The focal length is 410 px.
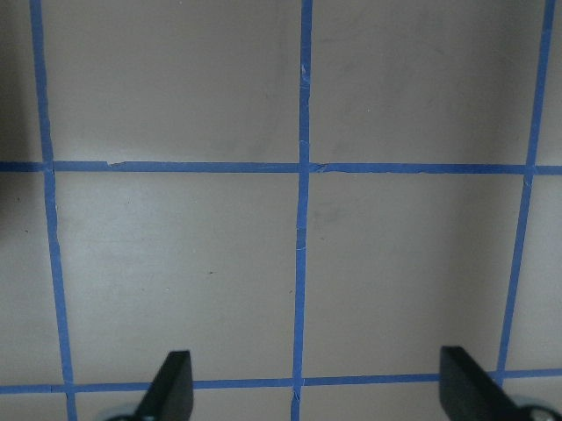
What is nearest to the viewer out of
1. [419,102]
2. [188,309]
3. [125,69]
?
[125,69]

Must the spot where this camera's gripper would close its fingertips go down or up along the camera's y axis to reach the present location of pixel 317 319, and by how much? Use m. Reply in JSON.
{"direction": "down", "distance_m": 0.067}

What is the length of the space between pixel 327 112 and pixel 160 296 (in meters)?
0.266

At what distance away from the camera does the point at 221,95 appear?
406 millimetres

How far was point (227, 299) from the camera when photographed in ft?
1.482

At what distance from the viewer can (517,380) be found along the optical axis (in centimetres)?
50.4

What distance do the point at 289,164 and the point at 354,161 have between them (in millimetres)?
69

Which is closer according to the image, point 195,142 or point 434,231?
point 195,142

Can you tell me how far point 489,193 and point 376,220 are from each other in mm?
129

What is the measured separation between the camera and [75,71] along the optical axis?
1.279 ft

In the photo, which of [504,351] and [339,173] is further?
[504,351]

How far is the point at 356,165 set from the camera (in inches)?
17.01

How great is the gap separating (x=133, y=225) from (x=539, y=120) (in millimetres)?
445

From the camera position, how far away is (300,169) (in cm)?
42.8

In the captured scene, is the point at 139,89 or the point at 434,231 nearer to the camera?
the point at 139,89

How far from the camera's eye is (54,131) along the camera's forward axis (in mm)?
400

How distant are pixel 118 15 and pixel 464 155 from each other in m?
0.375

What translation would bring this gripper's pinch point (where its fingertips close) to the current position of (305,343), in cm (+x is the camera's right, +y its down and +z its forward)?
(1.4, 9.6, 31.0)

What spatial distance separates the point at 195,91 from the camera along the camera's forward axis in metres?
0.403

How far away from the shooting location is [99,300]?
44.0 cm

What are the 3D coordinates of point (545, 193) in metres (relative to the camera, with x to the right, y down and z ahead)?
(0.294, -0.019, 0.455)

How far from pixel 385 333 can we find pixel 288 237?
16.5 cm

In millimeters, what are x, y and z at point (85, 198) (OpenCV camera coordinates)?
(-201, -12, 416)

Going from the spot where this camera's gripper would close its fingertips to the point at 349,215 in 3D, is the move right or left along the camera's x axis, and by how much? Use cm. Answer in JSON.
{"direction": "right", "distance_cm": 6.0}

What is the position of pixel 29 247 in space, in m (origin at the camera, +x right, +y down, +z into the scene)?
(-0.263, 0.039, 0.422)

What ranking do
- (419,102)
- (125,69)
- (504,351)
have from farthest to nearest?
(504,351), (419,102), (125,69)

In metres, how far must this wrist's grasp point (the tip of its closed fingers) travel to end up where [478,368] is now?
0.060
